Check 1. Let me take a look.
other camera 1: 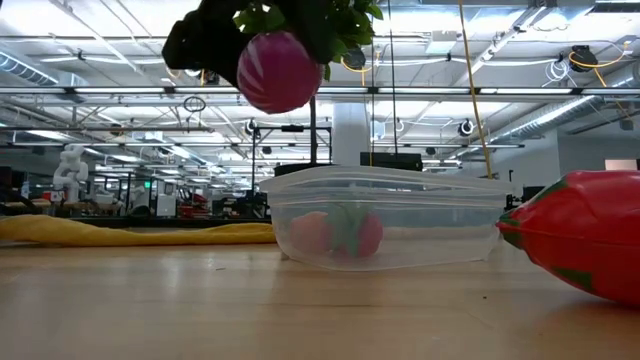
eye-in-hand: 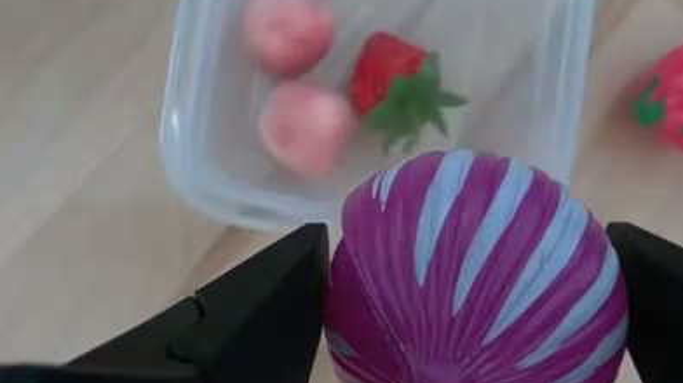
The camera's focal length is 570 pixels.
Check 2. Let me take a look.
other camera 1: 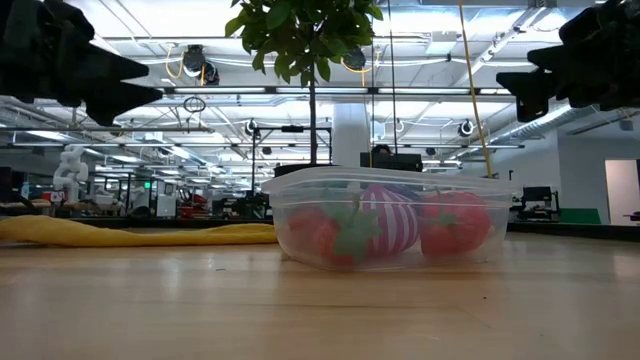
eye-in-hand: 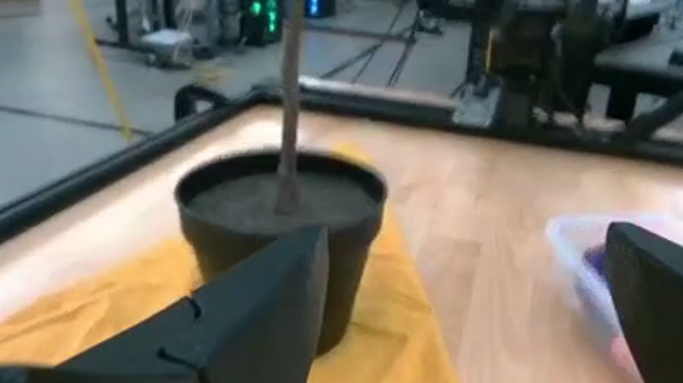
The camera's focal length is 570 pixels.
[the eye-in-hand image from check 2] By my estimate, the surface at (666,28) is 1.30 m from the camera.
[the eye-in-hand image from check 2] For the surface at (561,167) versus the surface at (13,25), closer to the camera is the surface at (561,167).
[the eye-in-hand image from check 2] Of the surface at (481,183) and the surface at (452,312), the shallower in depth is the surface at (452,312).
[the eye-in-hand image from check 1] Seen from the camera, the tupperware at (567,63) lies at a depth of 0.23 m.
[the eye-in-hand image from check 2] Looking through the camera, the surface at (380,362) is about 0.34 m away.
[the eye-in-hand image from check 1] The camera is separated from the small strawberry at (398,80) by 0.19 m.
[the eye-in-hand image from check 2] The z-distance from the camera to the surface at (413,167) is 0.62 m.
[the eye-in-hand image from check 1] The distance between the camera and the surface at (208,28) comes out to 0.21 m.
